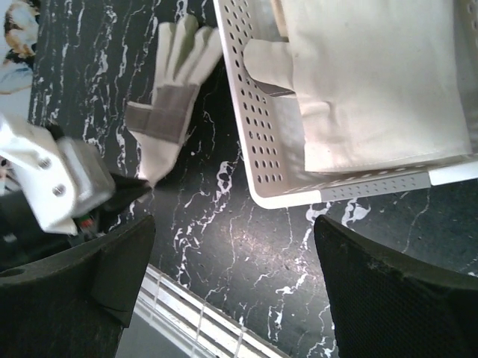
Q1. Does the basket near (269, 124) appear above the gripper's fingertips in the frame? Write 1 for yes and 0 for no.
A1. 1

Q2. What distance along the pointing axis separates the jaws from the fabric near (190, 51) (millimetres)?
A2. About 311 mm

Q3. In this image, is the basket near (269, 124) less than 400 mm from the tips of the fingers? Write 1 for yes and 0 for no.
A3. 1

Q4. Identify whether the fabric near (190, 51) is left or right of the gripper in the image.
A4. Left

